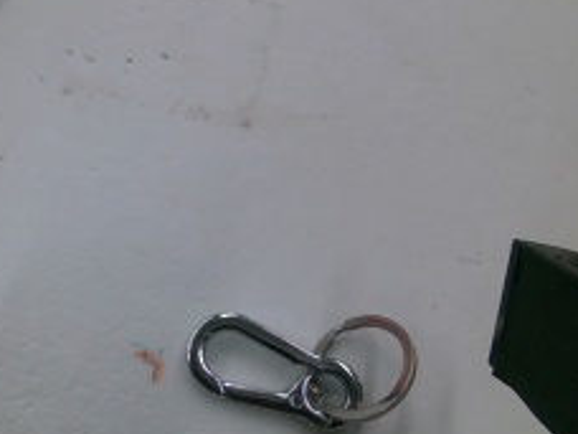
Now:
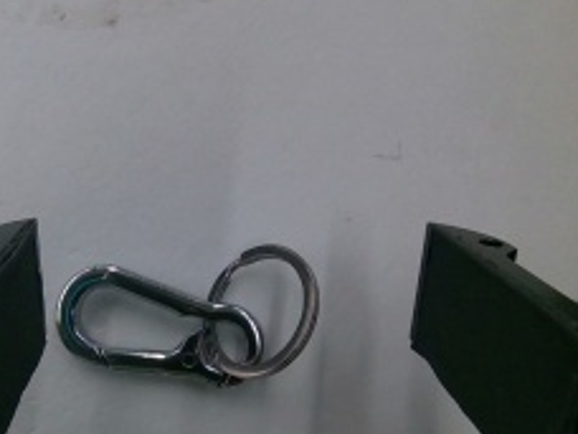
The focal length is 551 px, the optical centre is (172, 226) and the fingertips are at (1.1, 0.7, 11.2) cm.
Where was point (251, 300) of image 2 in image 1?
[350, 360]
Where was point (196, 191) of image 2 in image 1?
[308, 265]
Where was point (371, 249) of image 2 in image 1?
[454, 333]
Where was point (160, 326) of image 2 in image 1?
[272, 370]
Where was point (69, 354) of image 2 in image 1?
[192, 384]
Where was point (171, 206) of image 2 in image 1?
[286, 275]
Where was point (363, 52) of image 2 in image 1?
[451, 175]
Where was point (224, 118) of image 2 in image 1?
[334, 211]
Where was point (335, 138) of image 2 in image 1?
[426, 239]
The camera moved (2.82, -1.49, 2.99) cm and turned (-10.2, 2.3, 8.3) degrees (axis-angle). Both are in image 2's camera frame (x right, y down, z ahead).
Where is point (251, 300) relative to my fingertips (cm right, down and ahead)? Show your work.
Same point in image 1: (350, 360)
Lens distortion: small
Corrected for the turn = (350, 360) rotated by (10.2, -2.3, -8.3) degrees = (332, 234)
Shift in x = 332 - 251 = 81 px
Pixels from centre = 332 - 172 = 160 px
Depth = (focal length * move right - pixels from centre * move ahead) / shift = (551 * 2.82 - 160 * 2.99) / 81 = (1553.82 - 478.4) / 81 = 1075.42 / 81 = 13.3 cm
Right of the camera = (x - centre x) * depth / focal length = (251 - 172) * 13.3 / 551 = 1.9 cm
Down from the camera = (y - centre y) * depth / focal length = (300 - 226) * 13.3 / 551 = 1.8 cm
Offset = (right, down, depth) - fingertips = (1.9, 1.8, 13.3) - (1.1, 0.7, 11.2) = (0.8, 1.1, 2.1) cm
Between the fingers? no
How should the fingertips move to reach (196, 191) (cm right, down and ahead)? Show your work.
Same point in image 1: (308, 265)
Lens distortion: small
Corrected for the turn = (308, 265) rotated by (10.2, -2.3, -8.3) degrees = (283, 149)
Shift in x = 283 - 196 = 87 px
Pixels from centre = 283 - 172 = 111 px
Depth = (focal length * move right - pixels from centre * move ahead) / shift = (551 * 2.82 - 111 * 2.99) / 87 = (1553.82 - 331.89) / 87 = 1221.93 / 87 = 14.0 cm
Right of the camera = (x - centre x) * depth / focal length = (196 - 172) * 14.0 / 551 = 0.6 cm
Down from the camera = (y - centre y) * depth / focal length = (191 - 226) * 14.0 / 551 = -0.9 cm
Offset = (right, down, depth) - fingertips = (0.6, -0.9, 14.0) - (1.1, 0.7, 11.2) = (-0.5, -1.6, 2.8) cm
Between the fingers? no
